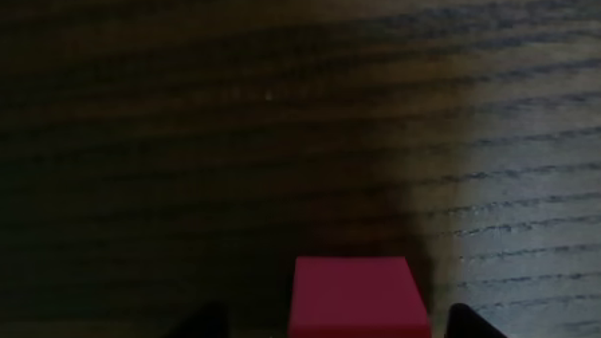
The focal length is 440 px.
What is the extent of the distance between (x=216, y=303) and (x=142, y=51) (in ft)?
0.182

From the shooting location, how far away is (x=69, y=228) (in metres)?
0.103

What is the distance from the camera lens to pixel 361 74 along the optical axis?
0.091m

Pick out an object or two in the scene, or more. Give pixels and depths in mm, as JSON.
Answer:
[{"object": "red cube", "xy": [358, 327], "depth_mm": 75}]

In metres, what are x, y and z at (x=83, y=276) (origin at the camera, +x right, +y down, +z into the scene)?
(-0.051, 0.025, 0.106)

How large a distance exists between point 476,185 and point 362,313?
1.60 inches

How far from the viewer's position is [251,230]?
101 millimetres

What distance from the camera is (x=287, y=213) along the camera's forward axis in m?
0.099

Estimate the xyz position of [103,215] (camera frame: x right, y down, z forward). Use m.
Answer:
(-0.044, 0.010, 0.102)

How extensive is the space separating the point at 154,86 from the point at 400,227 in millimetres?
62

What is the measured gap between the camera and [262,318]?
0.106 m

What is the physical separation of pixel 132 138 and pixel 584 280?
4.41 inches

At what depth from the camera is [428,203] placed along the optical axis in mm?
97

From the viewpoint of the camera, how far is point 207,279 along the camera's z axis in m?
0.104

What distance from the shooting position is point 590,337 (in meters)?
0.106
